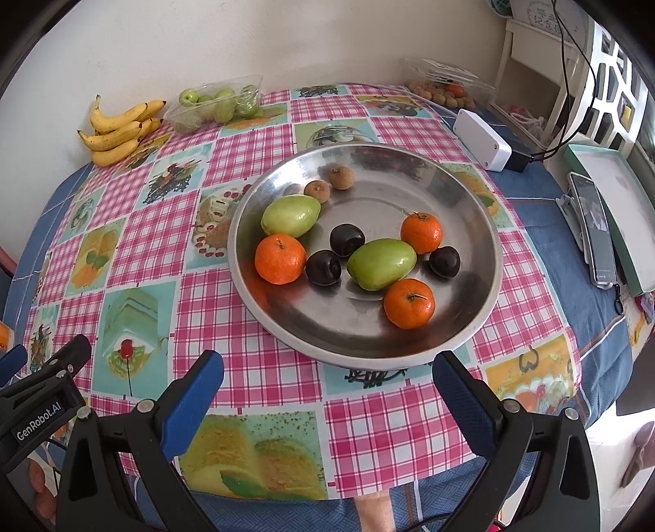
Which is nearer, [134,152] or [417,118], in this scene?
[417,118]

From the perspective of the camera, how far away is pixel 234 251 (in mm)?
186

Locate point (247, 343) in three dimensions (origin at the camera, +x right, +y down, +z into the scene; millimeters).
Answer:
(-61, 48, 184)

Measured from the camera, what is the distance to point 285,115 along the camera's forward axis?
0.347 m

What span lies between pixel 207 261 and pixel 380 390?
19.0cm

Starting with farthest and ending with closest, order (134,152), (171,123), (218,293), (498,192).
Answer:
1. (134,152)
2. (171,123)
3. (498,192)
4. (218,293)

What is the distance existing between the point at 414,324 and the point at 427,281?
0.173 feet

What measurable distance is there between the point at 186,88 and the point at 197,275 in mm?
484

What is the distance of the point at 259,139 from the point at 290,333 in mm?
300

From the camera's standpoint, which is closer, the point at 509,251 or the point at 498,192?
the point at 509,251

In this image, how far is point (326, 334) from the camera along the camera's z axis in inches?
7.11

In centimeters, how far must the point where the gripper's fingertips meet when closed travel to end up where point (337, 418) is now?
6.2

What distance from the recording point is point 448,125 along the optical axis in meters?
0.334

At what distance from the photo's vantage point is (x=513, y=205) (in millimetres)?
246

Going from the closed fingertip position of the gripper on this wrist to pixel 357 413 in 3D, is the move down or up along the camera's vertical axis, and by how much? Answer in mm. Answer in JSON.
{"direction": "down", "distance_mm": 54}

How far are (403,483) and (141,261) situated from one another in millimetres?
325

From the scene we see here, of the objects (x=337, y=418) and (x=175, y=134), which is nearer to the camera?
(x=337, y=418)

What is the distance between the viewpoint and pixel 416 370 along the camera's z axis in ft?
0.547

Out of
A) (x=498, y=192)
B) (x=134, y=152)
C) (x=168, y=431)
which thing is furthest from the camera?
(x=134, y=152)

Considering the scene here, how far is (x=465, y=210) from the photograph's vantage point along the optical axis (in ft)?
0.700

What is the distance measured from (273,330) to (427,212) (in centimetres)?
19.0

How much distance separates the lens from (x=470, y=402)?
6.9cm

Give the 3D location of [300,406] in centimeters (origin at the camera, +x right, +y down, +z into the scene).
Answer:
(-1.8, 8.7, 15.9)

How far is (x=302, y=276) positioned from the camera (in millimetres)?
208

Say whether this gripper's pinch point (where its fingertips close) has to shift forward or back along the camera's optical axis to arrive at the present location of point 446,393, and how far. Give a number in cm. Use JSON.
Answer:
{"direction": "back", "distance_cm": 4.2}

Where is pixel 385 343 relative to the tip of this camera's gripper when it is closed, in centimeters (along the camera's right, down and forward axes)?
(4.2, 0.9, 4.5)

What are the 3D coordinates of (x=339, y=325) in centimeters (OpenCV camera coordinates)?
(1.0, 3.4, 18.8)
